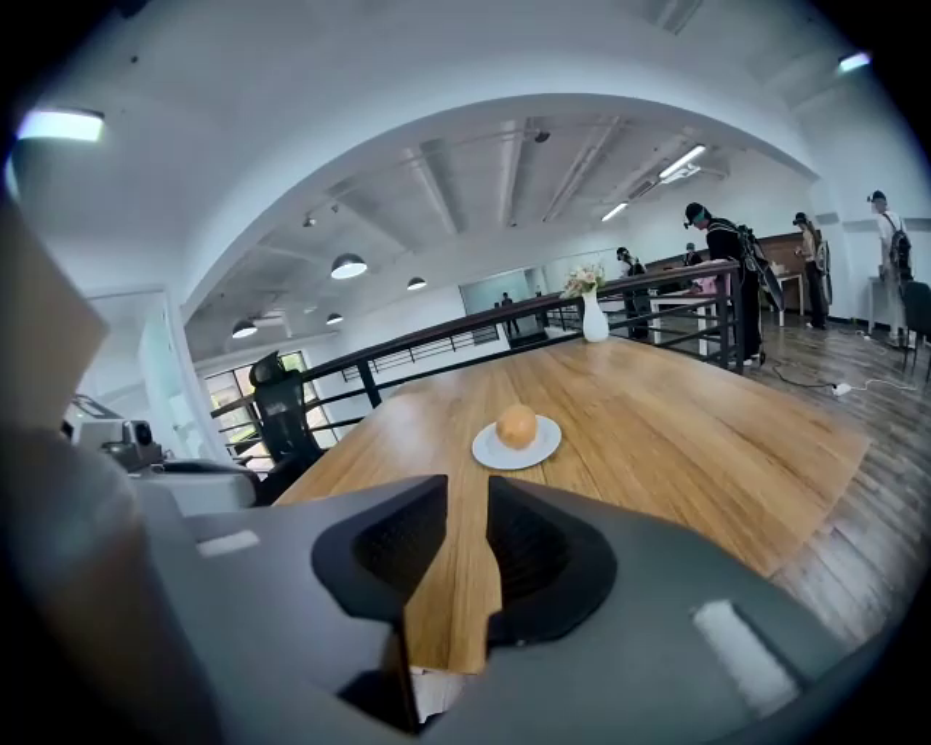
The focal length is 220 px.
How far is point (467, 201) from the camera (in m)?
4.283
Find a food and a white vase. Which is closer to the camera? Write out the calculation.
Food: at (515, 425), depth ≈ 33.1 cm
White vase: at (595, 322), depth ≈ 78.9 cm
Comparison: 33.1 < 78.9
Closer to the camera: food
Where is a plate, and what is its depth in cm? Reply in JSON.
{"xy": [486, 453], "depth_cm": 35.1}
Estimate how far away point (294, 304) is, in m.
4.669
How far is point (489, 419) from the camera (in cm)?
47.9
